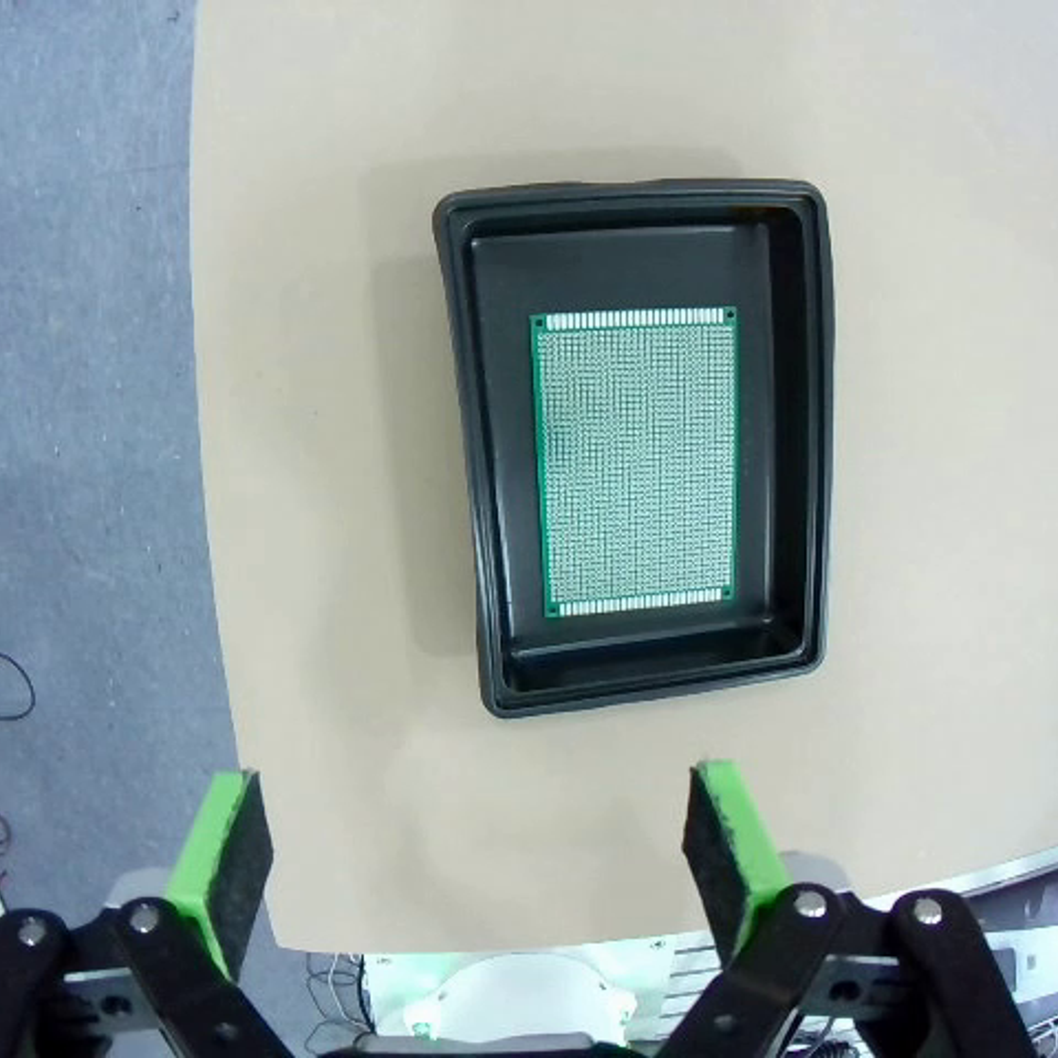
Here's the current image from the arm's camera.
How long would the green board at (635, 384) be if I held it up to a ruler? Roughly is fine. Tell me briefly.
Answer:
The span of the green board at (635, 384) along its longest direction is 5 in.
